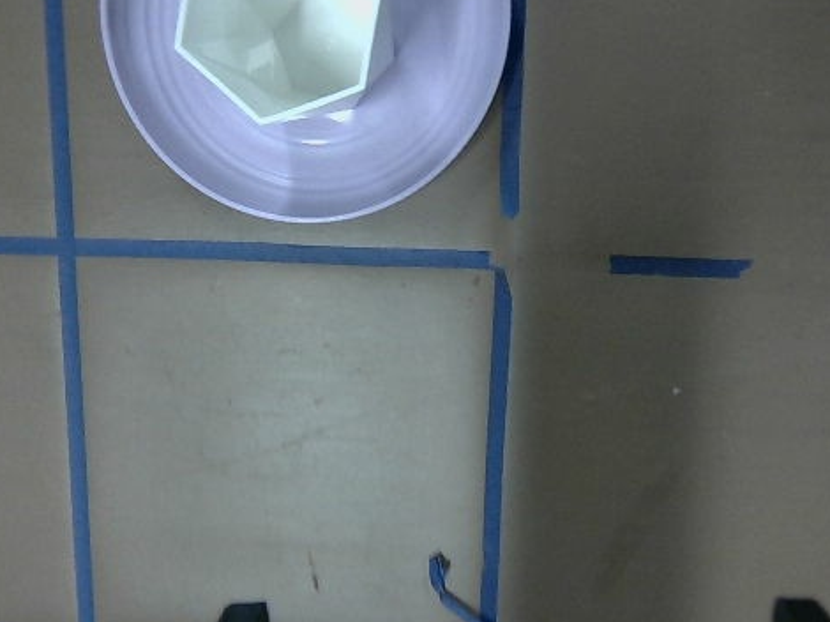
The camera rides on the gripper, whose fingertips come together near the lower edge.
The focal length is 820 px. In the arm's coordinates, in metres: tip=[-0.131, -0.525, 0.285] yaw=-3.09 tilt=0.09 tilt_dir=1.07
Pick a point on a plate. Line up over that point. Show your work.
Plate: at (345, 165)
Where the gripper would land: (509, 324)
Error right in the image ≈ -0.086 m
Error up in the image ≈ 0.086 m
Image right, in the arm's axes = (cos(yaw), sin(yaw)) = (cos(-3.09), sin(-3.09)) = (-0.999, -0.052)
Image up, in the arm's axes = (-sin(yaw), cos(yaw)) = (0.052, -0.999)
Move = error right * image right + error up * image up = -0.086 * (-0.999, -0.052) + 0.086 * (0.052, -0.999) = (0.090, -0.081) m
New position = tip + move = (-0.131, -0.525) + (0.090, -0.081) = (-0.041, -0.606) m
Length of the move = sqrt(0.090^2 + (-0.081)^2) = 0.121 m
Lined up before moving (within 0.02 m)? 0.121 >= 0.02, so no
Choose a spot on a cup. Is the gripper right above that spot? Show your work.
Cup: at (283, 9)
Where the gripper would land: (509, 324)
Error right in the image ≈ -0.115 m
Error up in the image ≈ 0.164 m
Image right, in the arm's axes = (cos(yaw), sin(yaw)) = (cos(-3.09), sin(-3.09)) = (-0.999, -0.052)
Image up, in the arm's axes = (-sin(yaw), cos(yaw)) = (0.052, -0.999)
Move = error right * image right + error up * image up = -0.115 * (-0.999, -0.052) + 0.164 * (0.052, -0.999) = (0.123, -0.158) m
New position = tip + move = (-0.131, -0.525) + (0.123, -0.158) = (-0.008, -0.683) m
Length of the move = sqrt(0.123^2 + (-0.158)^2) = 0.200 m
Lined up (within 0.02 m)? 0.200 >= 0.02, so no
